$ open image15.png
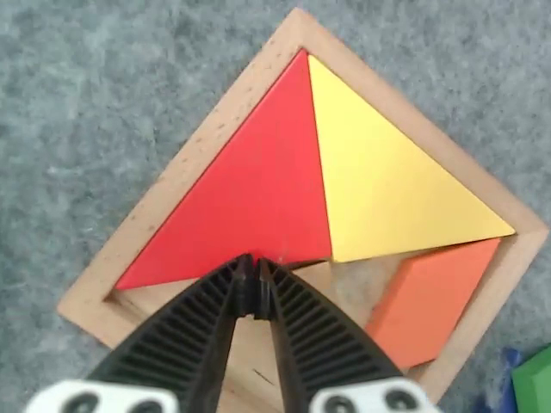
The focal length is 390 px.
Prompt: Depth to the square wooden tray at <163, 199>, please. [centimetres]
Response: 12.7 cm

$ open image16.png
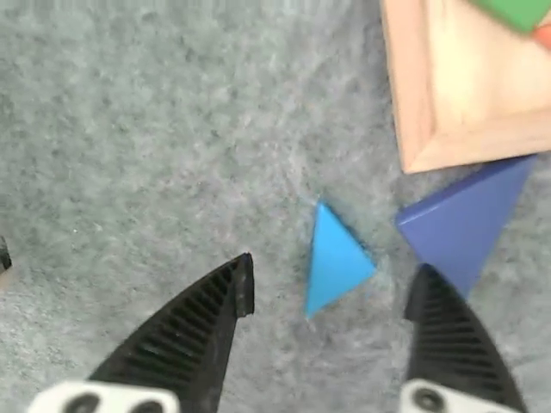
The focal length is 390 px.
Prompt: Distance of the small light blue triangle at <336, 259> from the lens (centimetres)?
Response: 14.8 cm

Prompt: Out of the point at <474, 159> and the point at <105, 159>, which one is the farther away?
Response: the point at <105, 159>

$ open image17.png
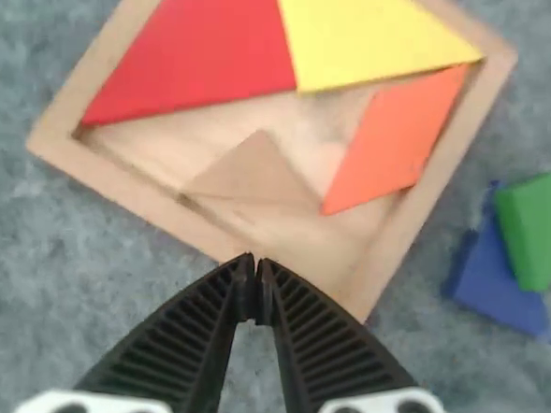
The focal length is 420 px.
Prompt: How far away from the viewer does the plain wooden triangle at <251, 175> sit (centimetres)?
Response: 14.8 cm

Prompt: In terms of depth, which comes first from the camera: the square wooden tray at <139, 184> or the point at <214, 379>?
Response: the point at <214, 379>

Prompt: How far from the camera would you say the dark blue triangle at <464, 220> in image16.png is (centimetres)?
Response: 13.9 cm

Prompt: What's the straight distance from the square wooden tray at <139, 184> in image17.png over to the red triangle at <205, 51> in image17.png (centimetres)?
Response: 4.9 cm

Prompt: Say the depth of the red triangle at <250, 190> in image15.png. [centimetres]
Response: 13.0 cm

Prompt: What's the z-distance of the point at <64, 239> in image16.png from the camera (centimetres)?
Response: 16.3 cm

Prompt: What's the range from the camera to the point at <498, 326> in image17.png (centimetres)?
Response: 16.7 cm

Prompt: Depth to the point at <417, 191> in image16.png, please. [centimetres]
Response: 14.2 cm

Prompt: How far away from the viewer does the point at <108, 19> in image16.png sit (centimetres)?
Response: 12.3 cm

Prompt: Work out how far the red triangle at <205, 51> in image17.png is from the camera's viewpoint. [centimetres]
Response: 14.0 cm

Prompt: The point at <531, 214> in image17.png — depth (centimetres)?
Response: 15.3 cm

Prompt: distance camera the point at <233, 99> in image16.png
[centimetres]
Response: 13.2 cm

